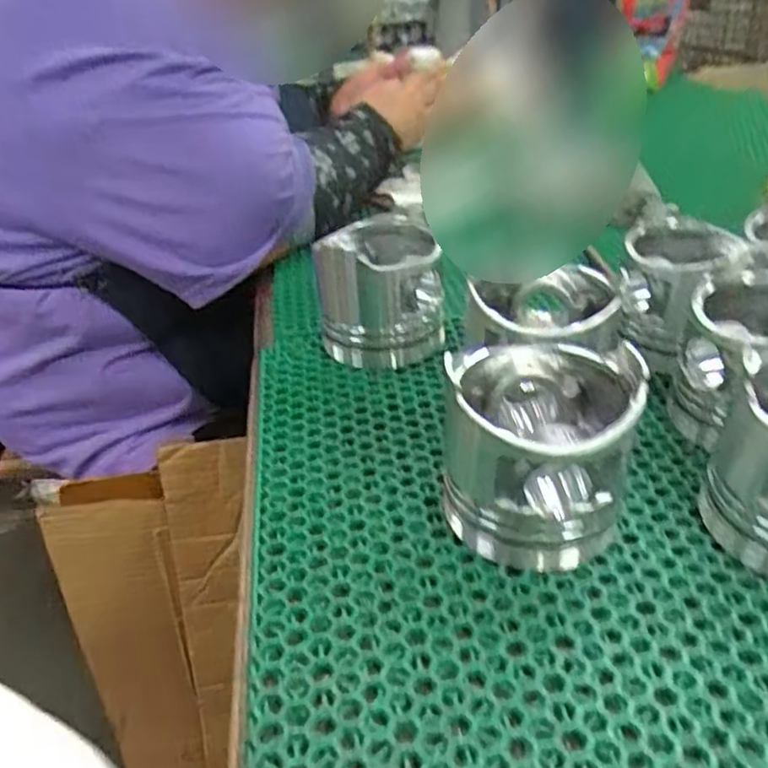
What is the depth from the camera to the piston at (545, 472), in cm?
34.1
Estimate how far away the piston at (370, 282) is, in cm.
49.0
